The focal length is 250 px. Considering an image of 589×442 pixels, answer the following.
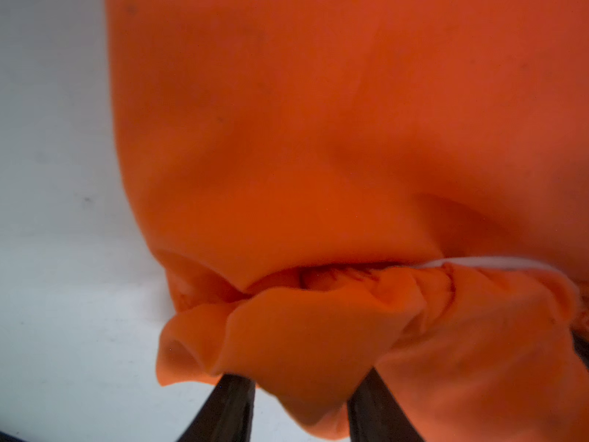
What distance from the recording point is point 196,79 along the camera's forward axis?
0.070m

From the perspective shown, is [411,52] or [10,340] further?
[10,340]

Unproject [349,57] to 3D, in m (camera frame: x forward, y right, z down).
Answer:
(0.066, 0.015, -0.041)

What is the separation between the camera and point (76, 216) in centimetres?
9.0

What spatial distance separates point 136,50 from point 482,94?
9.9cm

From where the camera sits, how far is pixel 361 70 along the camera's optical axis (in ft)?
0.220

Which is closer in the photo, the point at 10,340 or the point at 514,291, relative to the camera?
the point at 514,291

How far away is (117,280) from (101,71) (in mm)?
73

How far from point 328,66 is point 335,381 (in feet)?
0.269

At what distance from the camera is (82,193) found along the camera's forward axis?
3.40 inches

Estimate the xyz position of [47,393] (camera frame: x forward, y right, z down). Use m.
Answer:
(0.135, -0.130, 0.085)

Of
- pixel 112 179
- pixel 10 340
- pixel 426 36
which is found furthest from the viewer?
pixel 10 340

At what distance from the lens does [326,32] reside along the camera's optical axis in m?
0.064

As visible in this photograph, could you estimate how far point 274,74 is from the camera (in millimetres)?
68

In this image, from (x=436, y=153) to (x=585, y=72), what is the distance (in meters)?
0.045

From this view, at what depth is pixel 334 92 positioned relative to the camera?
0.069 meters

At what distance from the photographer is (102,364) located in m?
0.126
